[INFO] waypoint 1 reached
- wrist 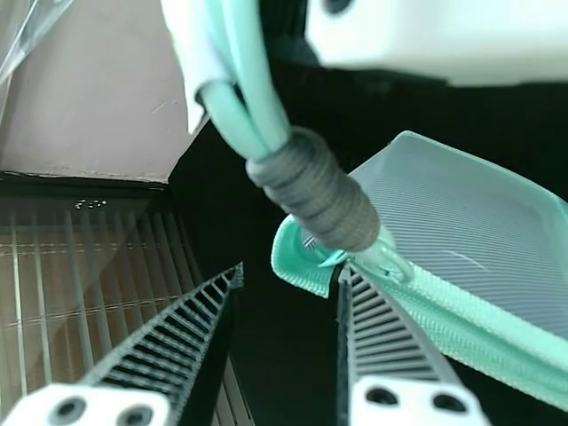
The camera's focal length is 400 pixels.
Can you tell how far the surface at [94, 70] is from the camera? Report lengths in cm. approx. 45.8 cm
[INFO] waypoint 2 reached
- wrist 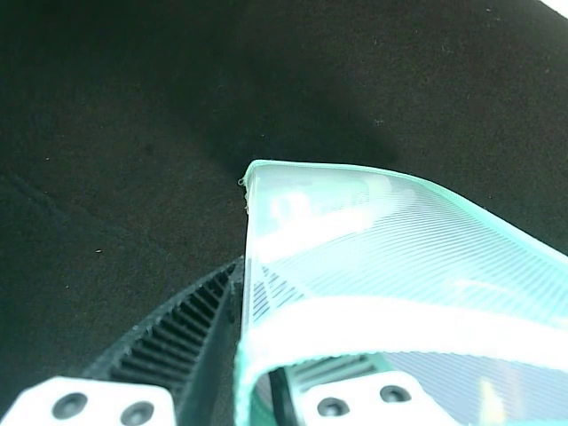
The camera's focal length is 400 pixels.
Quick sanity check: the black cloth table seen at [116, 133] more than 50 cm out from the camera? no
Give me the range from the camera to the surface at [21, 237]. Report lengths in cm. approx. 19.8 cm
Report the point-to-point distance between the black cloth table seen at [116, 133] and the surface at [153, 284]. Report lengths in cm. approx. 7.8 cm
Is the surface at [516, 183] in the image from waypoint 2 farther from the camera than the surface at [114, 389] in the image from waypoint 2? yes
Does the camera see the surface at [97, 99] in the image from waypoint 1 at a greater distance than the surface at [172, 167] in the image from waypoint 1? no
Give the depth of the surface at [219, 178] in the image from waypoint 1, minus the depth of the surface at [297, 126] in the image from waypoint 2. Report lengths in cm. 31.8 cm
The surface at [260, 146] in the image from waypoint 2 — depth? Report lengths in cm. approx. 19.4 cm
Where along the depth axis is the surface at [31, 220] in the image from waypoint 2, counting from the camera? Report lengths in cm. approx. 19.6 cm
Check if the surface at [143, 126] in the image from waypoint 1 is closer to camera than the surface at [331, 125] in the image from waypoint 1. no
